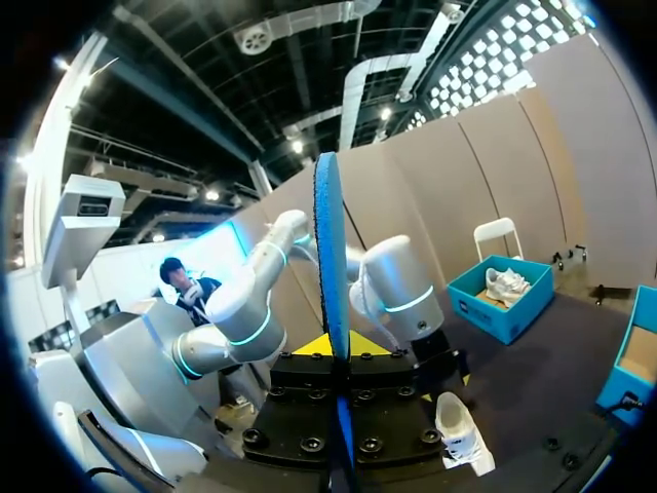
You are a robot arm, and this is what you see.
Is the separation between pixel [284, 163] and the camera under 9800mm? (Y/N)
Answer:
Y.
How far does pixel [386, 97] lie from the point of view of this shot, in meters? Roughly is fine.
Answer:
About 4.69m.
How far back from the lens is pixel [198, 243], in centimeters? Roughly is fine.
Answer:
About 181cm.
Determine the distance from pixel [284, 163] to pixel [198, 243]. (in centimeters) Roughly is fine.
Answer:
About 412cm.
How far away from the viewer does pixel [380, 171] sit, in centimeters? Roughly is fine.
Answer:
About 186cm.
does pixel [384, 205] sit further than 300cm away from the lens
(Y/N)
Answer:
N.
